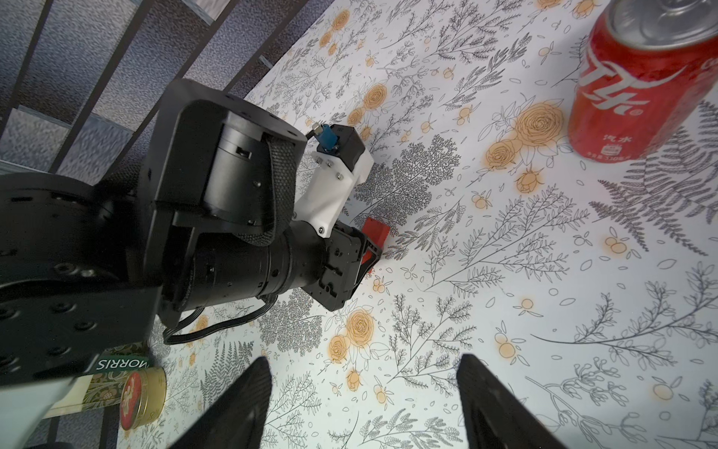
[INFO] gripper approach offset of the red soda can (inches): 3.9
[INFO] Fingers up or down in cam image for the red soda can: up
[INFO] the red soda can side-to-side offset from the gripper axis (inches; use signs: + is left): -6.2
